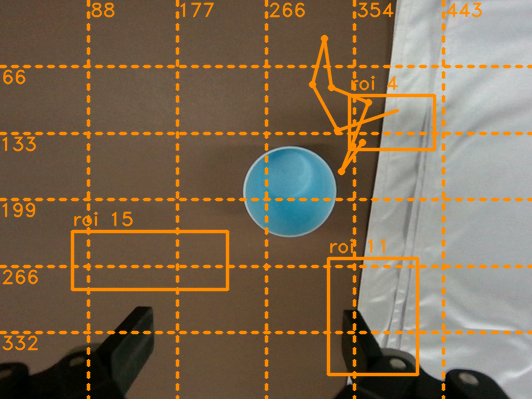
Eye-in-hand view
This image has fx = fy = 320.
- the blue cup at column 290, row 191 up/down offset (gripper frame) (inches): up: 2.3
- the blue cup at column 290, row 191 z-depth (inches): 13.7
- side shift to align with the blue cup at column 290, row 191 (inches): right: 1.3
